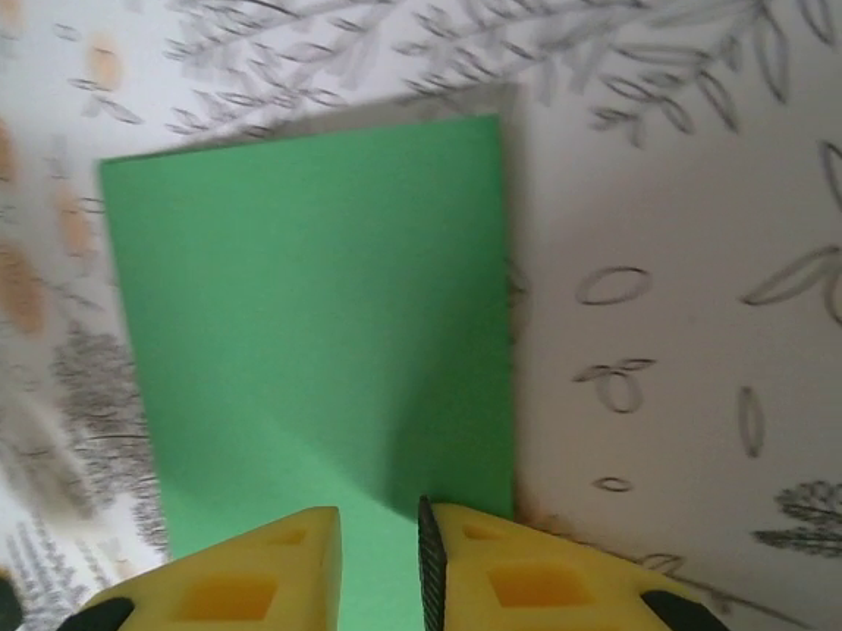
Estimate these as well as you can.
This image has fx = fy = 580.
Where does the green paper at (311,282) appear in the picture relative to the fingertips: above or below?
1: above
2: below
1: above
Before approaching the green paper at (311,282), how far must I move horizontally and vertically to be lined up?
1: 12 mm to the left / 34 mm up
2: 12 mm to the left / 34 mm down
1: 12 mm to the left / 34 mm up
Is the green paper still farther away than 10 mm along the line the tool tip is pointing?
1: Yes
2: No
1: Yes
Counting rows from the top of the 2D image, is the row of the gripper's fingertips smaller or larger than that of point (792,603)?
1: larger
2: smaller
2: smaller
